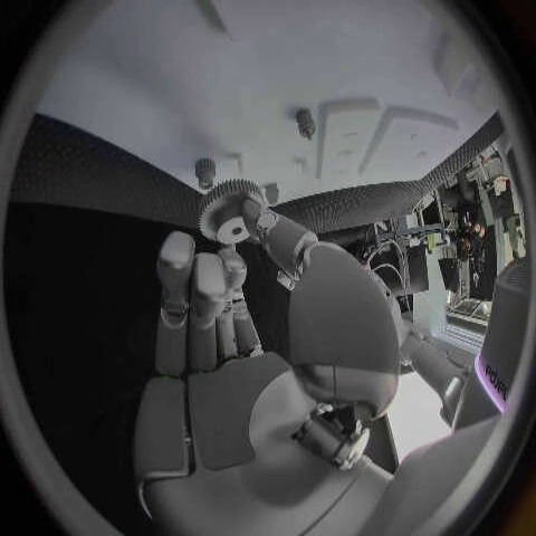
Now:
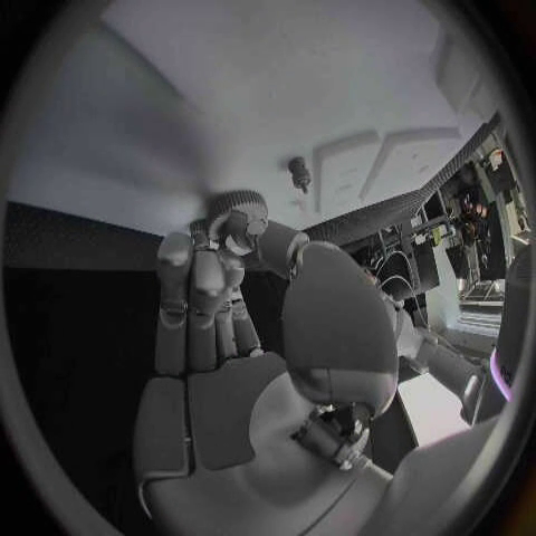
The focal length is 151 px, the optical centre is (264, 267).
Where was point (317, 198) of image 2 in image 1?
[319, 160]
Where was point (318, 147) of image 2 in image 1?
[324, 103]
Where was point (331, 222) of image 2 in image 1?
[331, 197]
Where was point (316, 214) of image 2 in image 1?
[317, 181]
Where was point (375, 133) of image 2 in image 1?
[377, 102]
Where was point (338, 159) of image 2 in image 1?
[341, 118]
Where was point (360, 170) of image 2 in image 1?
[361, 136]
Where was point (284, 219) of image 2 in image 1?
[285, 179]
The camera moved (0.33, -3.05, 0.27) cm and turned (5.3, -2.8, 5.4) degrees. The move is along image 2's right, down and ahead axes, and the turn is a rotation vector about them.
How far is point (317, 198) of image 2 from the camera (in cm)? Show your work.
In image 1: (319, 160)
Lens distortion: too large to triangulate
Depth by eye: about 15.7 cm
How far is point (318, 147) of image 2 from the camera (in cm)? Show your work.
In image 1: (324, 103)
Lens distortion: too large to triangulate
Depth by eye: about 9.2 cm
